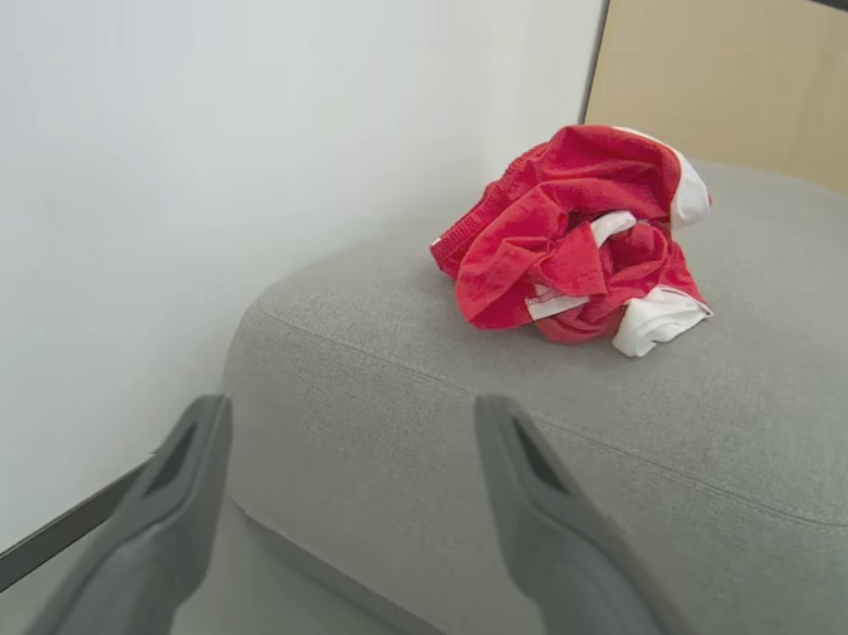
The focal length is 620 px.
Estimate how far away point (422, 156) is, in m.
1.12
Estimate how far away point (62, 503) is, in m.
0.68
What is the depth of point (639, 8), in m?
1.63
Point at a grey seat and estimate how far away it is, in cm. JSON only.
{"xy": [732, 441], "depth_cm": 37.5}
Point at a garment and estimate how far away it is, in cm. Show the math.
Position in the image: (559, 253)
Edges: (560, 341), (599, 125)
Apparent size = √((599 - 560)² + (341 - 125)²) = 219 px
Physical size ≈ 15.1 cm
Depth = focal length × physical size / apparent size = 620 × 15.1 / 219 = 42.7 cm
